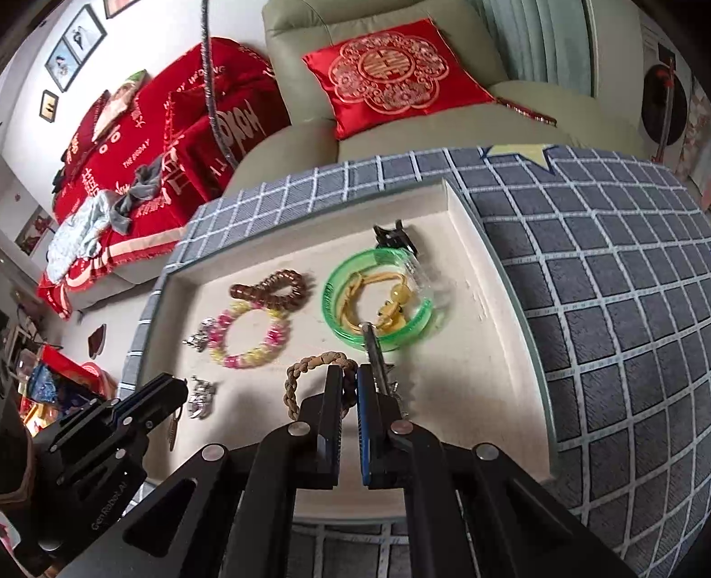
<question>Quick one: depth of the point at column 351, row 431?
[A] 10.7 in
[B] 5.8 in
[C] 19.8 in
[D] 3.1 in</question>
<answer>[B]</answer>
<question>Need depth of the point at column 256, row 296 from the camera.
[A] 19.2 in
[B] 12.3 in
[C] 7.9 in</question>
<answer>[C]</answer>
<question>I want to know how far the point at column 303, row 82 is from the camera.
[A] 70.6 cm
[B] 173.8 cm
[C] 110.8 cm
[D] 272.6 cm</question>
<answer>[A]</answer>
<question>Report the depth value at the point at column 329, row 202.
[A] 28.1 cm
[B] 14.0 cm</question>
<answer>[A]</answer>
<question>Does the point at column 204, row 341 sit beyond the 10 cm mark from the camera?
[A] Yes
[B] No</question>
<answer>[A]</answer>
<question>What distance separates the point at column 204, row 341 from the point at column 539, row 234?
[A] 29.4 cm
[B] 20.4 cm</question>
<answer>[A]</answer>
